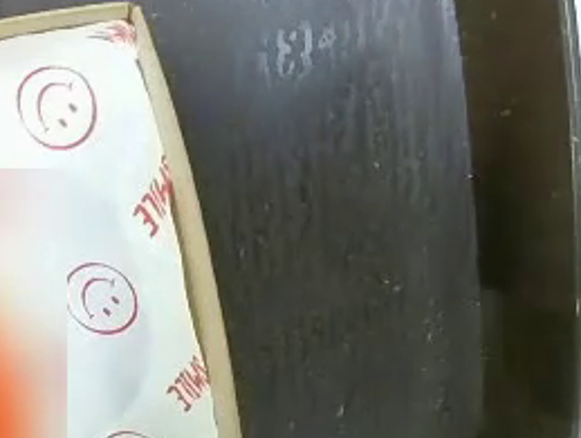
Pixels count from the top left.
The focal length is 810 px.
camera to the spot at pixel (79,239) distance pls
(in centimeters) approx. 14.8 cm
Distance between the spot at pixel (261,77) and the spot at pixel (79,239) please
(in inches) approx. 2.4 in
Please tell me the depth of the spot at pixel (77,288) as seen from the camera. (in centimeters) approx. 14.9 cm
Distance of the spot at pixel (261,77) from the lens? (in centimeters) approx. 18.6 cm
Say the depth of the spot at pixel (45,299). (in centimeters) approx. 14.8 cm
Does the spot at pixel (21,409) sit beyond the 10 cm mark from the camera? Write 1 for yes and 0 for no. 1
